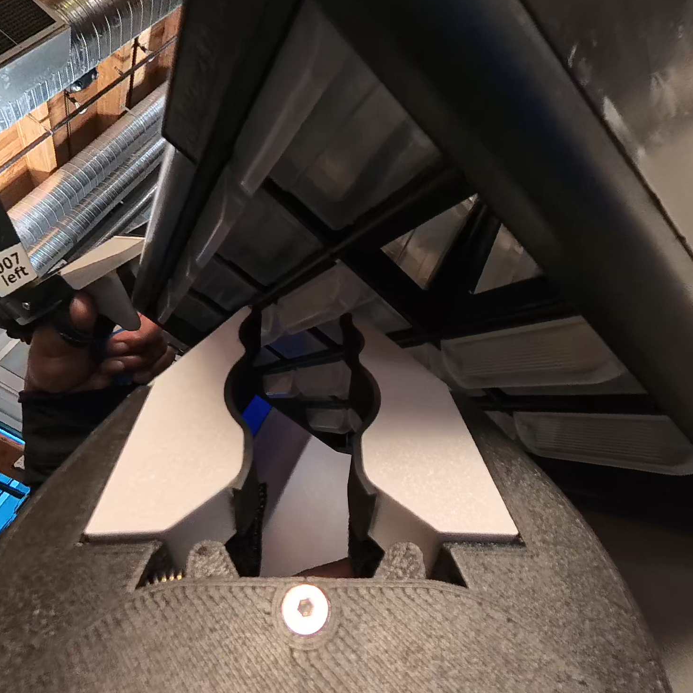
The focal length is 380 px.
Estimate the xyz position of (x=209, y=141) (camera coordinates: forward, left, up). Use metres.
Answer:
(0.092, 0.035, 0.051)

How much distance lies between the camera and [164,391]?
8.8 centimetres

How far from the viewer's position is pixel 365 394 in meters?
0.104

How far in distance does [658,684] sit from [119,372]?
0.333 metres

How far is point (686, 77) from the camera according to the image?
0.095 m

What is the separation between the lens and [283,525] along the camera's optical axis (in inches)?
13.30

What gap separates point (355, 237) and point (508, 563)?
0.087 m

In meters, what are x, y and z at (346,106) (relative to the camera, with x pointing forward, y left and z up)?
(0.080, 0.001, 0.050)

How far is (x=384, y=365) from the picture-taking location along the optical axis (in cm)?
10.6

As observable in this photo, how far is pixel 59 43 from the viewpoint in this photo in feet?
7.029

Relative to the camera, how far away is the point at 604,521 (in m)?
0.171

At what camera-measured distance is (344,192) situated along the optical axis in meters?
0.103

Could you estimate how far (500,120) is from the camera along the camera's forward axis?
6.4 centimetres

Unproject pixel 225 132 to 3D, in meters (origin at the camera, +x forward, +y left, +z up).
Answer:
(0.092, 0.031, 0.053)

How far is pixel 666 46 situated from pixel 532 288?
0.186 feet
